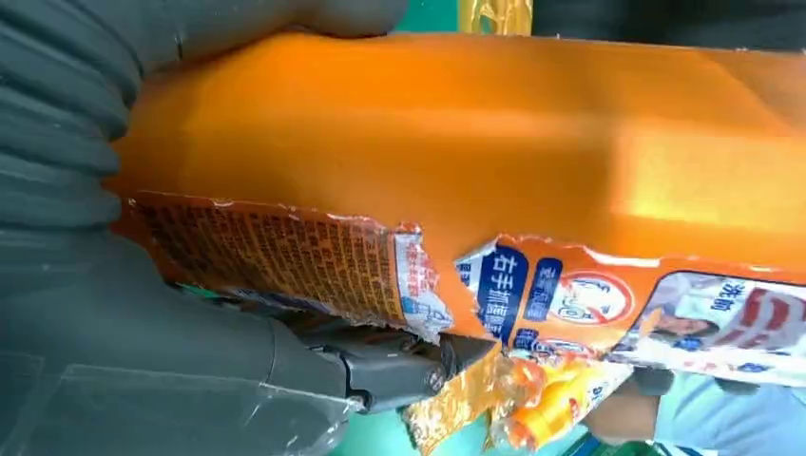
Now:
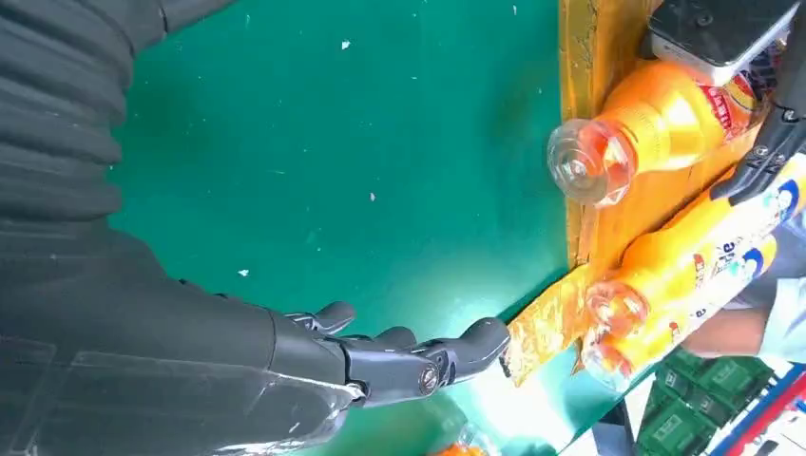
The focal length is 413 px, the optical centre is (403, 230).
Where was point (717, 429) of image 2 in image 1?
out of view
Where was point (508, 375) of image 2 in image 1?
[414, 445]
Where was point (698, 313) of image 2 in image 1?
[594, 391]
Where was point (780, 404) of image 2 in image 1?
out of view
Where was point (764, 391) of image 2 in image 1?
out of view
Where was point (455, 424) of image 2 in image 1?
out of view
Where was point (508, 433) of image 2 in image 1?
out of view
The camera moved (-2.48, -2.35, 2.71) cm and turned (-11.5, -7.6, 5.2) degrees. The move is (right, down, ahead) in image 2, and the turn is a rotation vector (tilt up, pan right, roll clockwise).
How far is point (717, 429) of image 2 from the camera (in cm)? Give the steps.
Match in image 1: out of view, so can't triangulate
Depth by eye ≈ 233.6 cm
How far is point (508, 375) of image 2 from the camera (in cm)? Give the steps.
Match in image 1: (414, 445)
Lens distortion: small
Corrected for the turn = (414, 445) rotated by (11.5, 7.6, -5.2) degrees = (481, 347)
Parallax in y = 347 - 375 = -28 px
Pixels from centre = 347 - 230 = 117 px
Depth = (focal length × move down - pixels from centre × move ahead) / parallax = (413 × (-2.35) - 117 × 2.71) / (-28) = (-970.55 - 317.07) / (-28) = -1287.62 / (-28) = 46.0 cm
